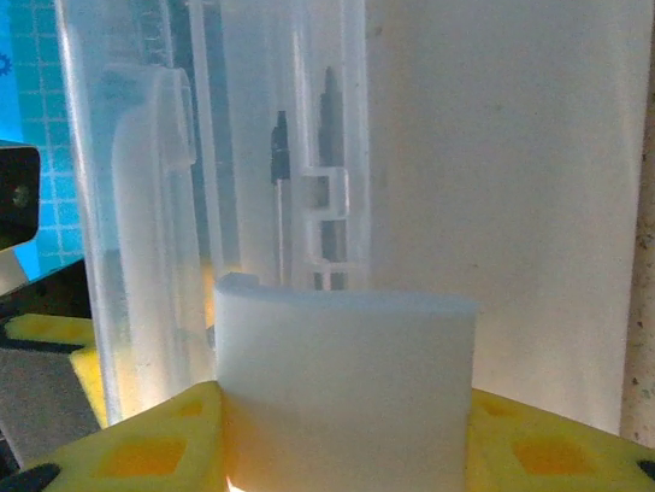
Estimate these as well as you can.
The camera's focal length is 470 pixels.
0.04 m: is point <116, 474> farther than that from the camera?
Yes.
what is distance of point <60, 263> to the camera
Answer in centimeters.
Around 69.0 cm.
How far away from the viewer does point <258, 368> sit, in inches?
Around 3.1 in.
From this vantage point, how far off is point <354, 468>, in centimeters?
Around 7.8 cm.
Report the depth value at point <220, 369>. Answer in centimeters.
Around 8.3 cm.
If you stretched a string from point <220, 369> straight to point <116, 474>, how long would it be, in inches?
Around 0.9 in.
